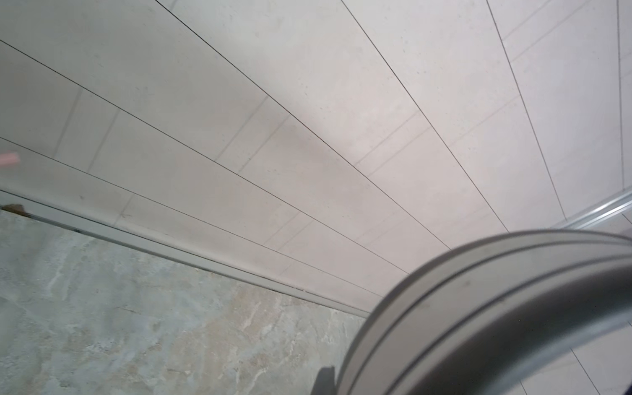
In the depth comparison of the point at [394, 52] and the point at [170, 350], the closer one is the point at [394, 52].
Checking the point at [570, 218] against the point at [100, 235], the farther from the camera turns out to be the point at [570, 218].
The camera's distance to the point at [453, 94] comes out to 40 cm.
The segment joining the point at [100, 235] and the point at [570, 218] has a length of 99 cm.
